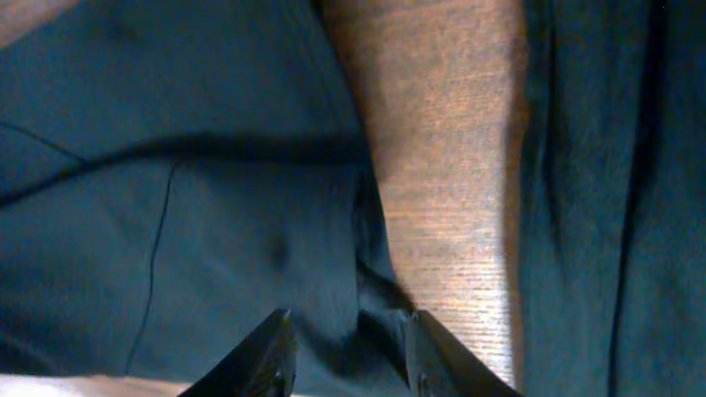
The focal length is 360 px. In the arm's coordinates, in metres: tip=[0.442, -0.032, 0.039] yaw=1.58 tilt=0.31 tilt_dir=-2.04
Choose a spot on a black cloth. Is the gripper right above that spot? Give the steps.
Black cloth: pixel (613, 227)
Spot straight below the gripper: (382, 256)
Error right in the picture ~ 0.071 m
Error up in the picture ~ 0.020 m
Picture right, in the arm's axes = (cos(yaw), sin(yaw)) = (cos(1.58), sin(1.58)) = (-0.009, 1.000)
Picture up, in the arm's axes = (-sin(yaw), cos(yaw)) = (-1.000, -0.009)
Move = error right * picture right + error up * picture up = 0.071 * (-0.009, 1.000) + 0.020 * (-1.000, -0.009) = (-0.021, 0.071) m
New position = tip + move = (0.442, -0.032) + (-0.021, 0.071) = (0.421, 0.039) m
Distance to move = sqrt((-0.021)**2 + 0.071**2) = 0.074 m
Lined up (within 0.02 m)? 0.074 >= 0.02, so no
